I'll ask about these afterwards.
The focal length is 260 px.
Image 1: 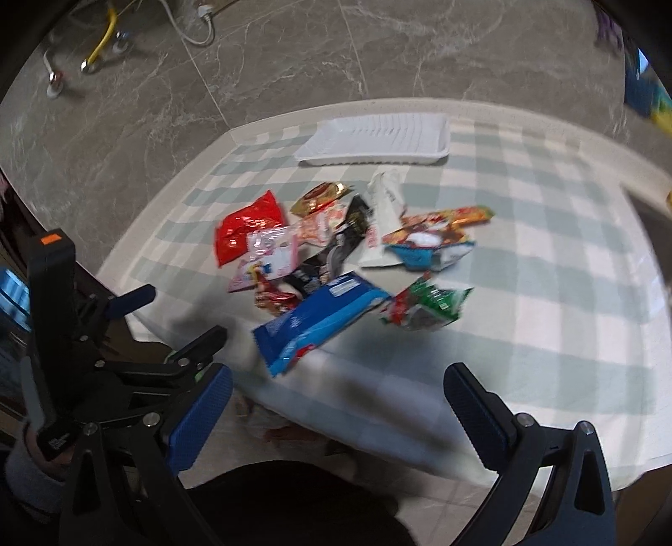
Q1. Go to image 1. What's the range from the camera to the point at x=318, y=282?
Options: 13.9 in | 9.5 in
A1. 9.5 in

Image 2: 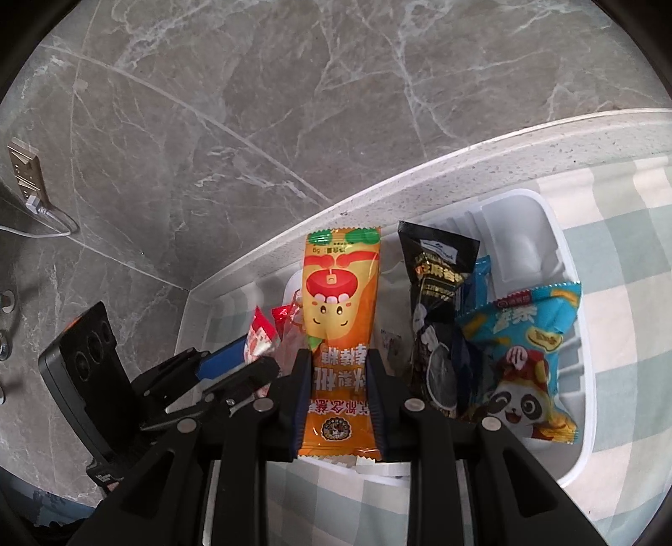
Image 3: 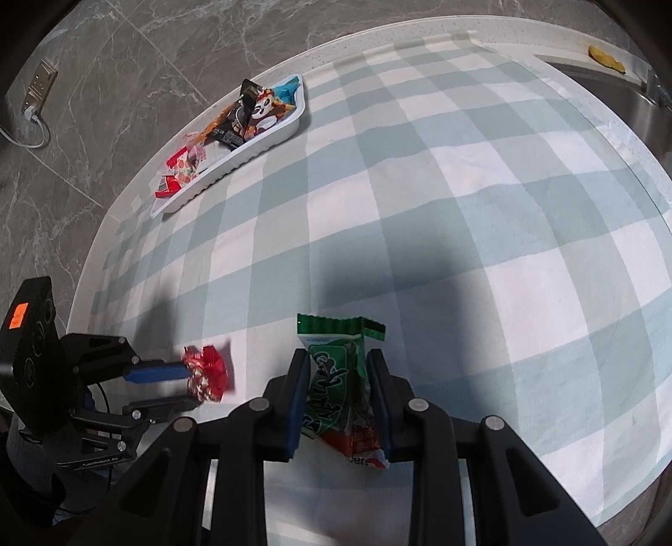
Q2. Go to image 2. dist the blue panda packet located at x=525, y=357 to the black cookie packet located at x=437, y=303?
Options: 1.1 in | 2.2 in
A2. 2.2 in

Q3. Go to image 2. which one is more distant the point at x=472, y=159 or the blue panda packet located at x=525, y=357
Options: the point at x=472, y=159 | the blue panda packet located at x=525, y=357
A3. the point at x=472, y=159

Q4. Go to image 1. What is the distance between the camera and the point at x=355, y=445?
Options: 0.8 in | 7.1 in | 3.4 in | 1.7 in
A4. 7.1 in

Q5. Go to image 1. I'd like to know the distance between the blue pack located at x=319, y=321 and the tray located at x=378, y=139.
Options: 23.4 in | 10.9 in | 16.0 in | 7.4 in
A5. 16.0 in

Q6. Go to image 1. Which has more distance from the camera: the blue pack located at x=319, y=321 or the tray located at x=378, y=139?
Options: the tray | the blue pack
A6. the tray

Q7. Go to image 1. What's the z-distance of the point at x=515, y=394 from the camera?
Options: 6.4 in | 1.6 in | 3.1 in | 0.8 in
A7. 6.4 in

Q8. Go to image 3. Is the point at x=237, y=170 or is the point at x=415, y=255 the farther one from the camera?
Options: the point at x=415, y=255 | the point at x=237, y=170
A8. the point at x=237, y=170

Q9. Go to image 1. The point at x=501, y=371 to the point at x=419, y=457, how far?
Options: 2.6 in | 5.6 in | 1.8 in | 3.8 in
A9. 3.8 in

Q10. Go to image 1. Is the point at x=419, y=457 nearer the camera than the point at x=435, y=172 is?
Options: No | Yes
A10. Yes

